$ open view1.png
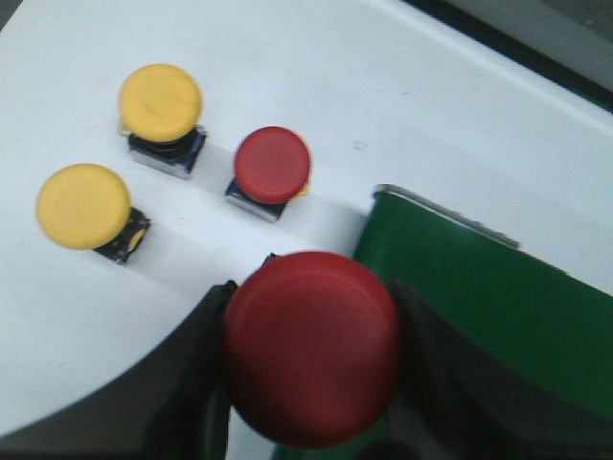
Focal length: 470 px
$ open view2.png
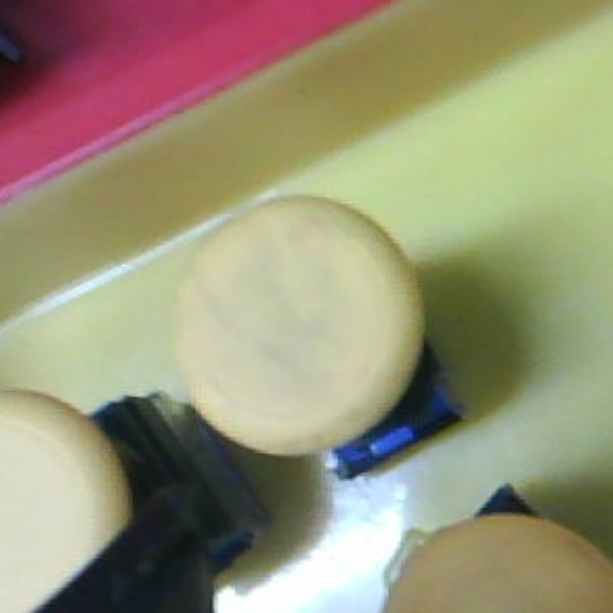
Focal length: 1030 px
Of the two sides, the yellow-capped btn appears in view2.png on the left.
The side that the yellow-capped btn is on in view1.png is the left.
